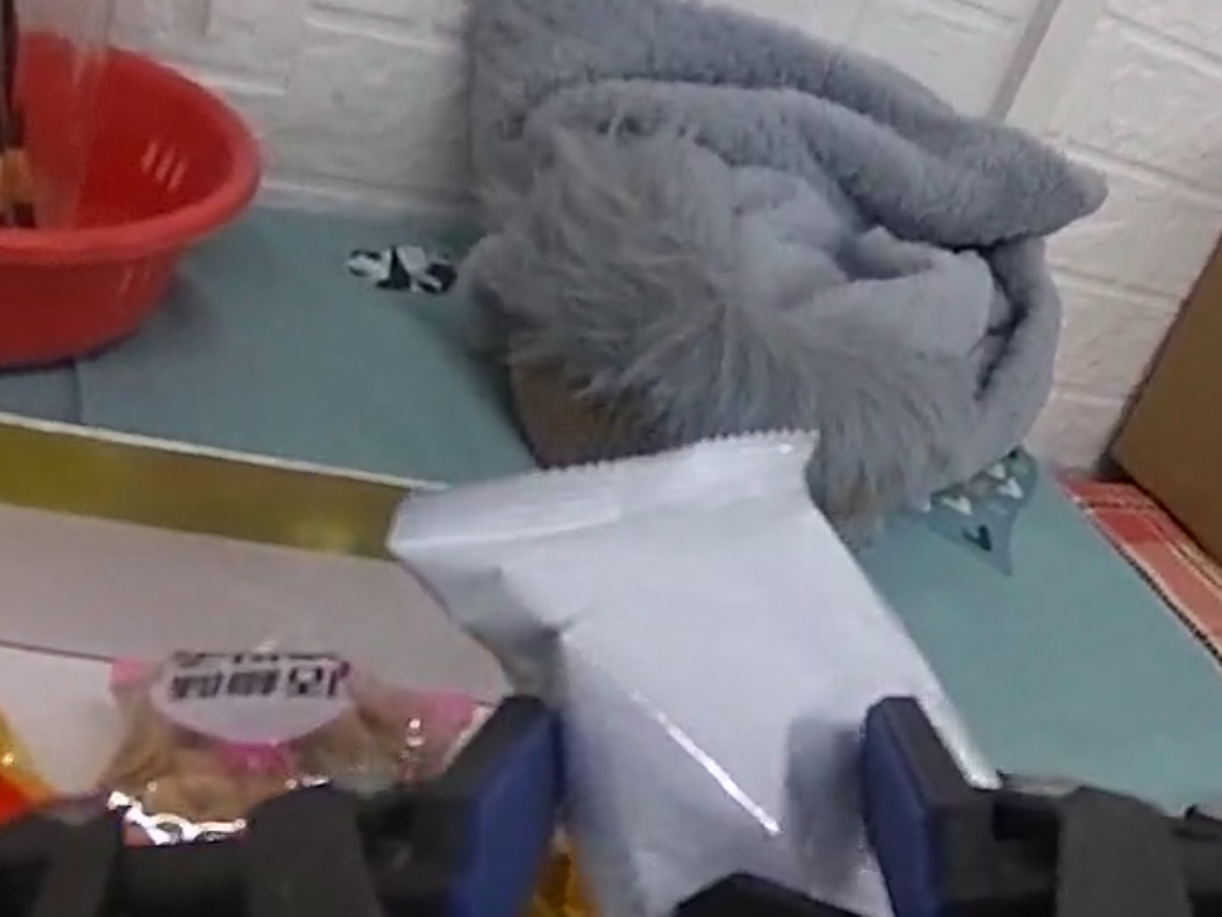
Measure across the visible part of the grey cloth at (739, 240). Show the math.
Real size: about 26.6 cm
Edges: (472, 133), (1052, 367)
Size in the image = sqrt((1052 - 472)^2 + (367 - 133)^2) = 625 px
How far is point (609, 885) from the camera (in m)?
0.14
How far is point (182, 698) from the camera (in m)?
0.22
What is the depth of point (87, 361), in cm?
40.7
